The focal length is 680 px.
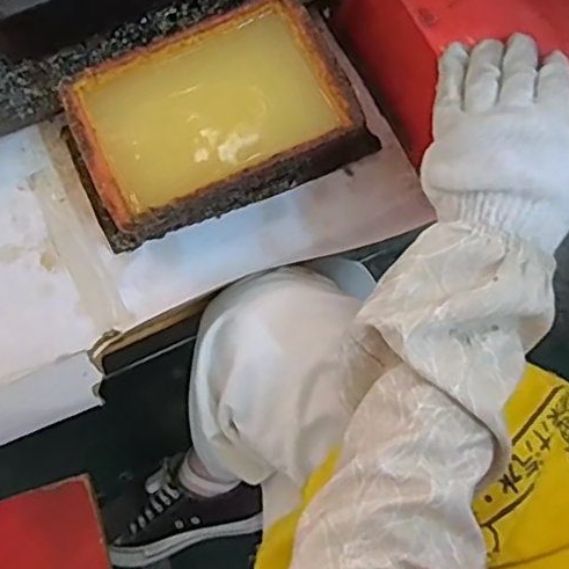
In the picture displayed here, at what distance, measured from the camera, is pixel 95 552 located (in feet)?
1.866

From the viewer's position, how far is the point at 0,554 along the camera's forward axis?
562 millimetres

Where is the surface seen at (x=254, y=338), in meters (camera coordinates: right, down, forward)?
(-0.022, 0.036, 0.477)

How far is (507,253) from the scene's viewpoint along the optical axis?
0.379 m

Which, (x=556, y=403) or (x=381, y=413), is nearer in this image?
(x=381, y=413)

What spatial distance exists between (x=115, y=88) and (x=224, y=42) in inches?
3.63

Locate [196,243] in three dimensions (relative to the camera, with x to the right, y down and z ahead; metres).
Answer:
(-0.070, -0.033, 0.531)

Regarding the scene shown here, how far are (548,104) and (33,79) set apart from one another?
0.401 meters

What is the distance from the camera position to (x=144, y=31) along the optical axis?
0.558m

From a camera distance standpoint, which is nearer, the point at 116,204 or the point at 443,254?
the point at 443,254

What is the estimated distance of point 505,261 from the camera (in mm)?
376

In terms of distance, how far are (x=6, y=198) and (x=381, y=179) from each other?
0.308 metres

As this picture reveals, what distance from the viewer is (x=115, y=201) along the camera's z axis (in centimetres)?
47.0

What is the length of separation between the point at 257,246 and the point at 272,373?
0.110 meters

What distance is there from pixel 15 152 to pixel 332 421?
1.079 feet

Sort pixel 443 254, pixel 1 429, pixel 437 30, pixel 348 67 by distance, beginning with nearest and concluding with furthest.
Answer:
1. pixel 443 254
2. pixel 437 30
3. pixel 1 429
4. pixel 348 67

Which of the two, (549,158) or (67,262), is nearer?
(549,158)

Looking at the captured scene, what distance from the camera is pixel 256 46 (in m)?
0.508

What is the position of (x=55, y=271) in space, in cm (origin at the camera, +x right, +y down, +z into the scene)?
(-18.2, -1.0, 52.2)

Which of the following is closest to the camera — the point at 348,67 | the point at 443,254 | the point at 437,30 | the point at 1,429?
the point at 443,254

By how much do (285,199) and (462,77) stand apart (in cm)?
17.2

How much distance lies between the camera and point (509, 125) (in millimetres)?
393

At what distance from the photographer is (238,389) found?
19.05 inches
